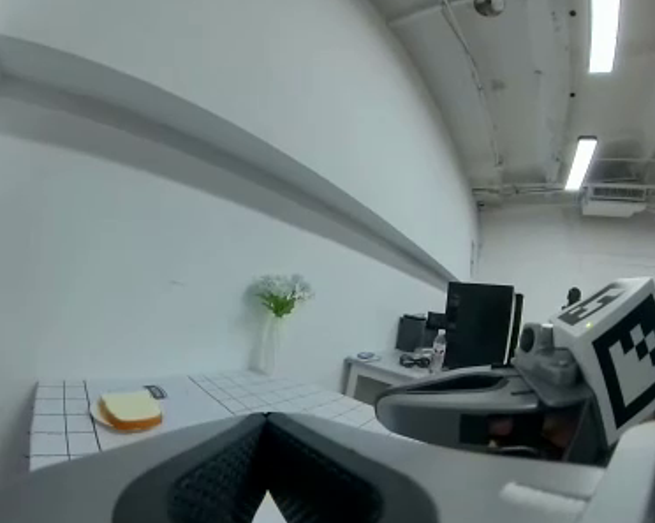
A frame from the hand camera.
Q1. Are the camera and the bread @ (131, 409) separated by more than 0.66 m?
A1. No.

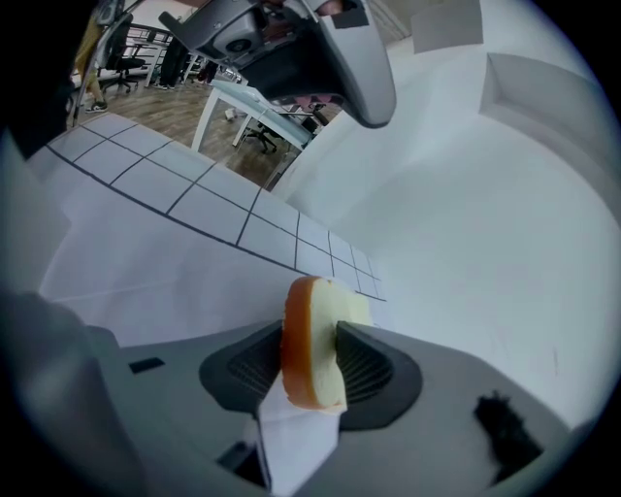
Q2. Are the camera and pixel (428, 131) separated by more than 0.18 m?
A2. Yes.

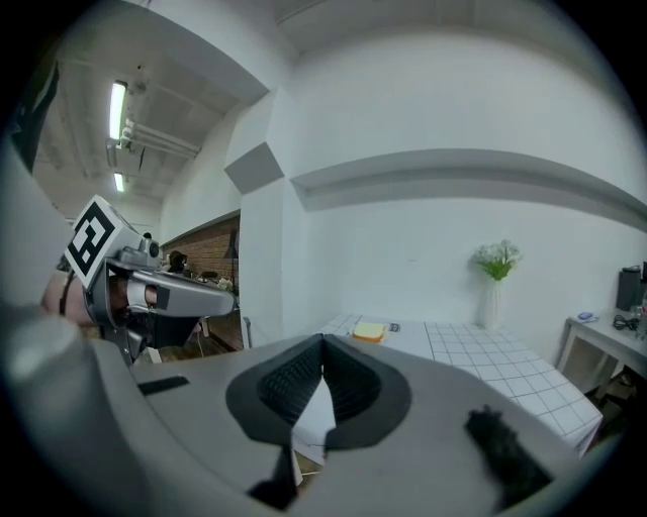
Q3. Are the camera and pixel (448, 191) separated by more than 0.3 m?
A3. Yes.

